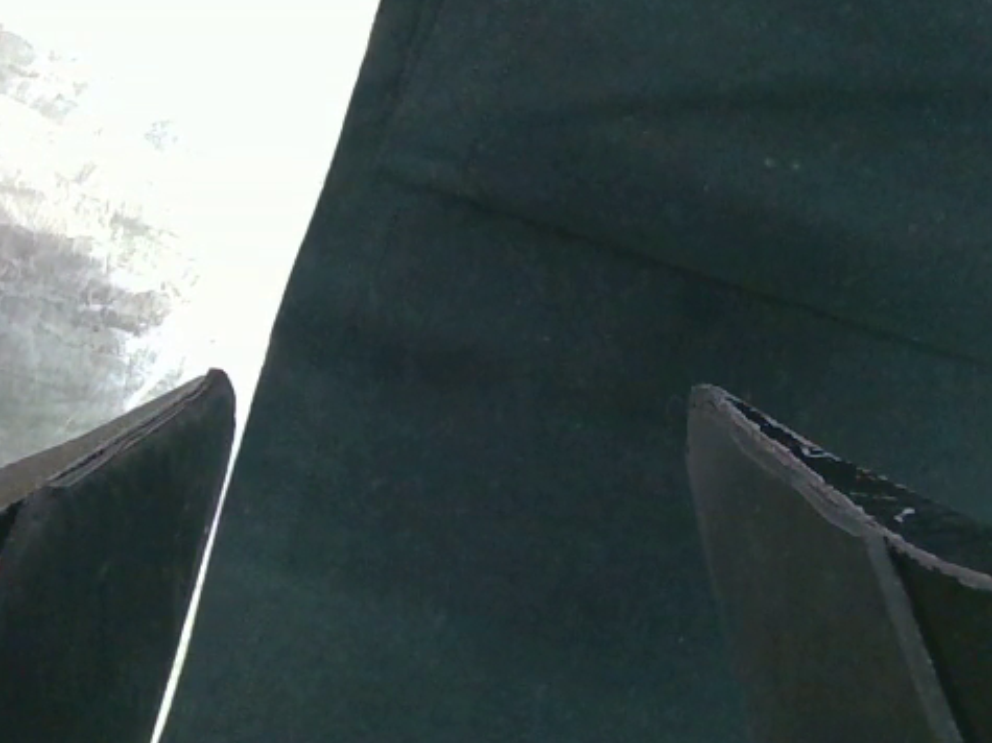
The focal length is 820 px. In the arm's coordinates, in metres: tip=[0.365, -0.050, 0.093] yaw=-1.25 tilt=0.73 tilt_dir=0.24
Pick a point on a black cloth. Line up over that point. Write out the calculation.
Black cloth: pixel (759, 99)
Where the gripper would land: (451, 322)
Error right in the image ≈ 0.083 m
Error up in the image ≈ 0.062 m
Image right, in the arm's axes = (cos(yaw), sin(yaw)) = (cos(-1.25), sin(-1.25)) = (0.315, -0.949)
Image up, in the arm's axes = (-sin(yaw), cos(yaw)) = (0.949, 0.315)
Move = error right * image right + error up * image up = 0.083 * (0.315, -0.949) + 0.062 * (0.949, 0.315) = (0.085, -0.059) m
Target = tip + move = (0.365, -0.050) + (0.085, -0.059) = (0.450, -0.109) m
Length of the move = sqrt(0.085^2 + (-0.059)^2) = 0.103 m
Lined up to begin with (within 0.02 m)? 0.103 >= 0.02, so no
